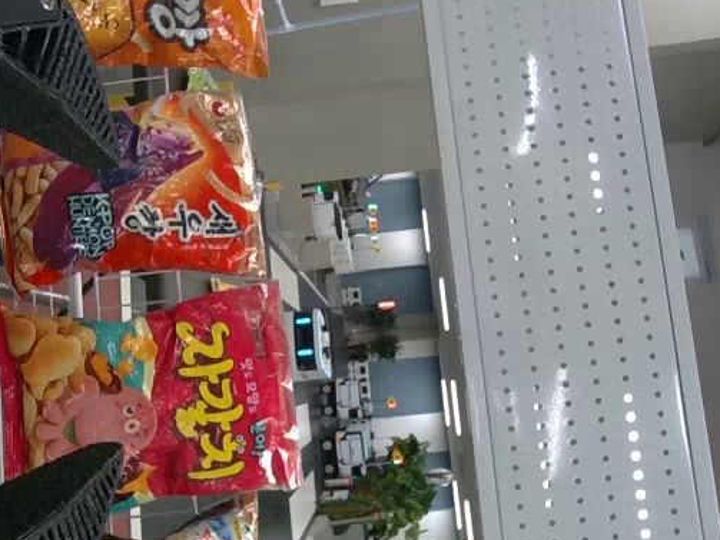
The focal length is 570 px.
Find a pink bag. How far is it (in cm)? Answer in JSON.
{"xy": [215, 391], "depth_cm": 43.4}
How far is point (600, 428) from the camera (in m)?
0.461
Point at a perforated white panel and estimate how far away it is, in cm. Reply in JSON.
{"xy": [567, 307], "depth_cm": 47.4}
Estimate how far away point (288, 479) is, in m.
0.478
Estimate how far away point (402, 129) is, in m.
2.031
